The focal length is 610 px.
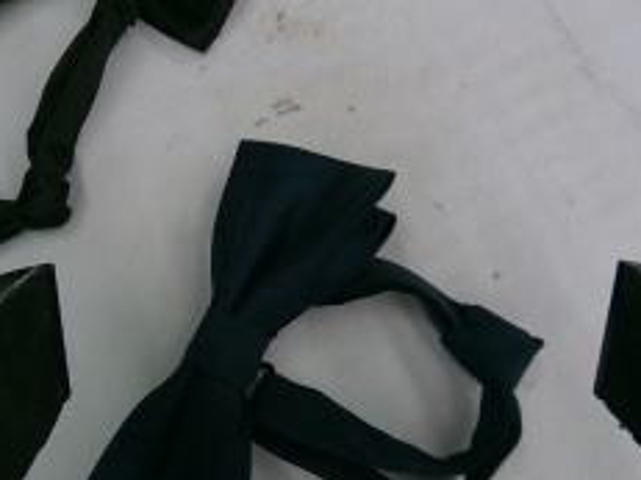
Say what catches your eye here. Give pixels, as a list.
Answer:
- dark navy bow tie (234, 350)

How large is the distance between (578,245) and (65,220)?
154mm

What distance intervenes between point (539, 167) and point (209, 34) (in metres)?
0.11

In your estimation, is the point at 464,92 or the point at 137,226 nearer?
the point at 137,226

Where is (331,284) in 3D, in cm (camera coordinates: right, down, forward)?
(0.3, 1.2, 16.0)

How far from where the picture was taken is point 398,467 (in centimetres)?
15.4

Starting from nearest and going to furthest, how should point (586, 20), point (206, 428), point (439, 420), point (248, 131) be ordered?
point (206, 428), point (439, 420), point (248, 131), point (586, 20)

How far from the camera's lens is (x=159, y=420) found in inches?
5.63

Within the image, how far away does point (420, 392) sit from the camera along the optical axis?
0.17m

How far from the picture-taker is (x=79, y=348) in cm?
16.6

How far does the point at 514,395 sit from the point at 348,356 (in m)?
0.04

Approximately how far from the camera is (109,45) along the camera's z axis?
7.39 inches

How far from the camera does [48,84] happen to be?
174 mm

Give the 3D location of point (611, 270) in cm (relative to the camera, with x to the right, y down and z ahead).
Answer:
(8.7, 0.9, 18.8)

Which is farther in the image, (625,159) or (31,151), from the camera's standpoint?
(625,159)

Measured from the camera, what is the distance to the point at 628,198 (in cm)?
19.7

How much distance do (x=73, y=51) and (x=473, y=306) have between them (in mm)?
140

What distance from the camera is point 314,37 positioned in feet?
0.68
